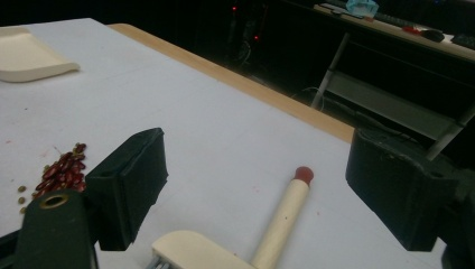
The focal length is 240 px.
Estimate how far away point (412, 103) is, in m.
1.422
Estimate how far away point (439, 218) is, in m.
0.065
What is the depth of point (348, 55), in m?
1.489
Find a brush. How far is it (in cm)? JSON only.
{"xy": [185, 250], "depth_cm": 18.8}
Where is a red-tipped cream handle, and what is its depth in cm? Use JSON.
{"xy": [279, 229], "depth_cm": 23.2}
